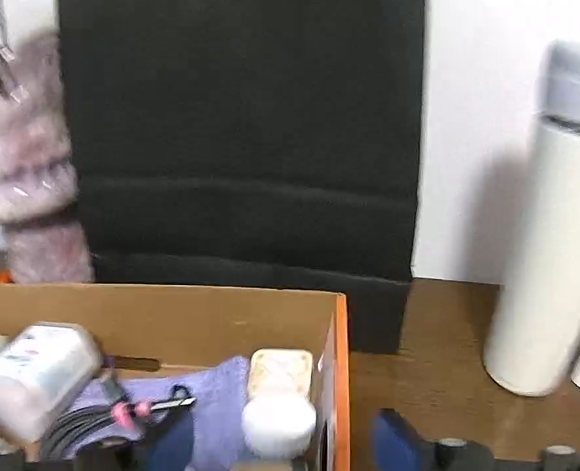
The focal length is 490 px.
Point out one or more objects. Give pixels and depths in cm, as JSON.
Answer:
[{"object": "white bottle", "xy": [559, 249], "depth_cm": 25.0}, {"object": "white-capped jar", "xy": [278, 422], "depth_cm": 25.1}, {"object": "desk", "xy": [449, 353], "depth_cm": 35.2}]

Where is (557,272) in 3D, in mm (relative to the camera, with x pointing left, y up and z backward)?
(-156, -17, -257)

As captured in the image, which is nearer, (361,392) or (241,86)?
(241,86)

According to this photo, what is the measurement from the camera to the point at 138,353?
0.333 meters

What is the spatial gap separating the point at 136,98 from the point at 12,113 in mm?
114

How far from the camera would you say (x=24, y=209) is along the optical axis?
36.3 centimetres

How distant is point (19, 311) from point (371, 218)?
263 mm

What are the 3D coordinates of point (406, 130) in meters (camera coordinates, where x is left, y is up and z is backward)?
(-0.065, 0.060, -0.270)

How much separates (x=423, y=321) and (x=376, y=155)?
16.8 cm

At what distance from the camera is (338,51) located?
26.1 cm

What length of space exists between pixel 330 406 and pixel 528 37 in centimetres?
30.5

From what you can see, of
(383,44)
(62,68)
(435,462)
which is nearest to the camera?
(435,462)

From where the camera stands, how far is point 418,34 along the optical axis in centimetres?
24.0

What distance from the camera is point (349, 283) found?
331 mm

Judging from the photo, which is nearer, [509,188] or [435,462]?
[435,462]

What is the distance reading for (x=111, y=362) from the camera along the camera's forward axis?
336mm

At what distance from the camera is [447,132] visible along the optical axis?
14.99 inches

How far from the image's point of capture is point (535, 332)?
0.915 ft
